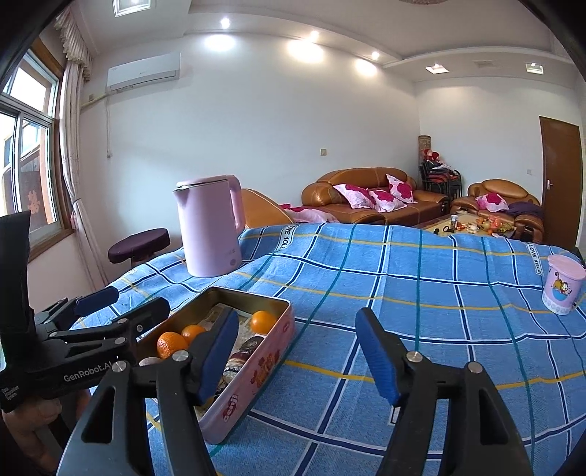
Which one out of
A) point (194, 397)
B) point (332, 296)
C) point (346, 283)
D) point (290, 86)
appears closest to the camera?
point (194, 397)

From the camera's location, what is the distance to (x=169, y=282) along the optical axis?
448 millimetres

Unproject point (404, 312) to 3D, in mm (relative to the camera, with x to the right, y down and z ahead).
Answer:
(161, 89, 297)

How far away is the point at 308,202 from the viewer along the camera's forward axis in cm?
252.7

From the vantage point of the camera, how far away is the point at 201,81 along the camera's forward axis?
5.595 ft

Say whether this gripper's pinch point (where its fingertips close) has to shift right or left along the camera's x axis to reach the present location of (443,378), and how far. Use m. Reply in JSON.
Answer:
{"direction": "right", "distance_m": 0.058}

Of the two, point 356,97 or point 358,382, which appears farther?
point 356,97

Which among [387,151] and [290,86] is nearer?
[290,86]

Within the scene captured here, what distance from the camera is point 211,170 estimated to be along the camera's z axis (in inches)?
81.95

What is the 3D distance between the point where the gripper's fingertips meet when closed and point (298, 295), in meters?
0.252

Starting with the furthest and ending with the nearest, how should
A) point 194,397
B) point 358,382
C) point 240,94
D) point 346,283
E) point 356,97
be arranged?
1. point 356,97
2. point 240,94
3. point 346,283
4. point 358,382
5. point 194,397

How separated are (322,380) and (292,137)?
2.653 meters

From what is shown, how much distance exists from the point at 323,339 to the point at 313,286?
0.455ft

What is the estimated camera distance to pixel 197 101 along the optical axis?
1771mm

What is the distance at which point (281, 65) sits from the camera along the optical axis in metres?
2.043

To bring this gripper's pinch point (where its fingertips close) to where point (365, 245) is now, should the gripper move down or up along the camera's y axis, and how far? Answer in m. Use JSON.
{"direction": "up", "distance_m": 0.050}

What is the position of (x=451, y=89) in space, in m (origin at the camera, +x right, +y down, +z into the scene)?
(2.894, -3.022, 2.580)

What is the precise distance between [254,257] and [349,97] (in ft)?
10.388

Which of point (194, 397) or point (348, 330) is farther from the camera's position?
point (348, 330)

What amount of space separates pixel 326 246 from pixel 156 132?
220.0cm

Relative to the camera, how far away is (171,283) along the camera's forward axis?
44.7cm

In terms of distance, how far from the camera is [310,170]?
8.687 ft

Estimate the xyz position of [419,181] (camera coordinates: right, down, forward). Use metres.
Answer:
(2.385, -1.350, 3.697)

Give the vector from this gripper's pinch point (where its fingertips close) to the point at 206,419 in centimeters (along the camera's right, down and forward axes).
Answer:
(-7.3, 9.8, 0.4)

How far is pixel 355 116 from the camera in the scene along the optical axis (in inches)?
108.10

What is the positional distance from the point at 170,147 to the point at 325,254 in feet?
6.984

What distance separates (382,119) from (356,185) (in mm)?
1507
